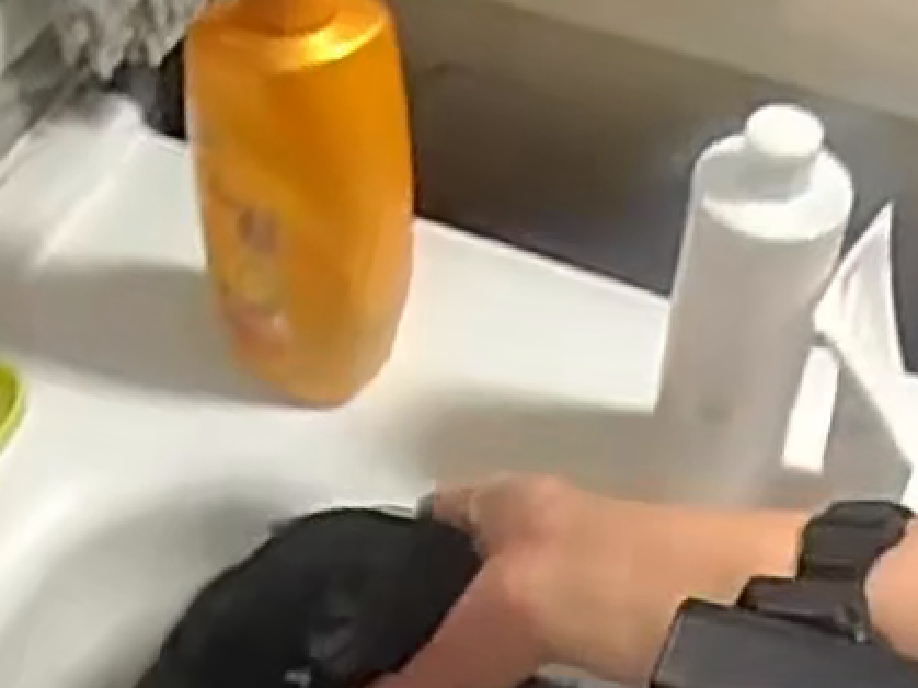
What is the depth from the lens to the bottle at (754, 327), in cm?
67.6
